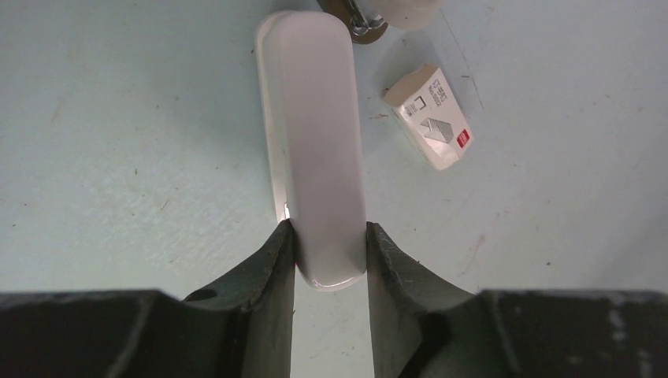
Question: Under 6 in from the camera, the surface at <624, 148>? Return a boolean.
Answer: False

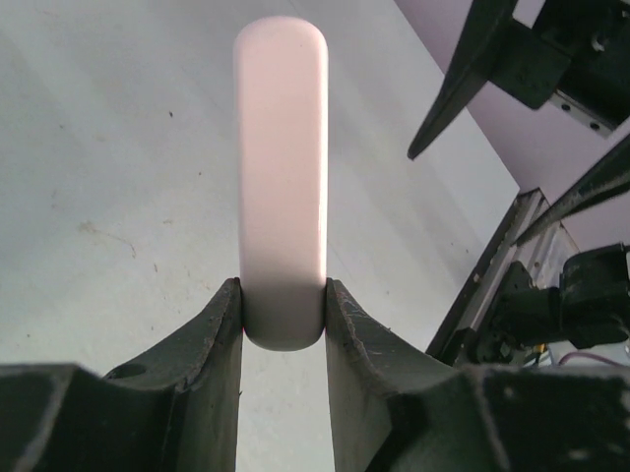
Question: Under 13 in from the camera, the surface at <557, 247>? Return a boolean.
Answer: False

